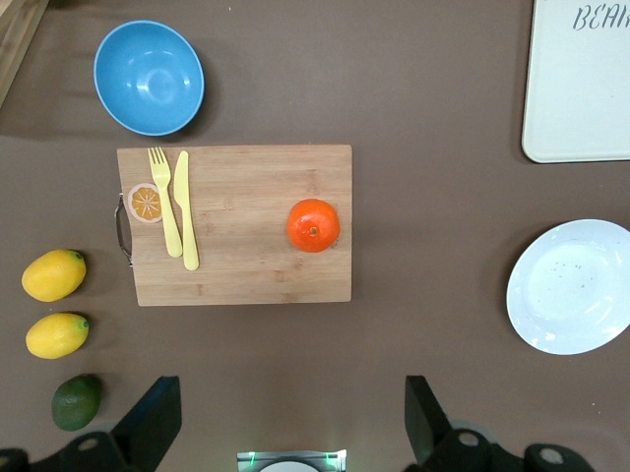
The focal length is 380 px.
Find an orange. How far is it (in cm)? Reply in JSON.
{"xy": [313, 220], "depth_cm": 50.2}
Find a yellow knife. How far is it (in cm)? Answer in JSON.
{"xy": [180, 184], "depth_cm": 53.6}
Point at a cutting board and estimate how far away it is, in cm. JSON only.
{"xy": [246, 187], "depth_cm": 54.5}
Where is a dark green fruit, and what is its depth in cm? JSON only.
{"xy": [77, 395], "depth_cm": 57.6}
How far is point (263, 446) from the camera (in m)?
0.67
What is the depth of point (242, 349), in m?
0.62
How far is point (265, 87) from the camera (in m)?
0.53
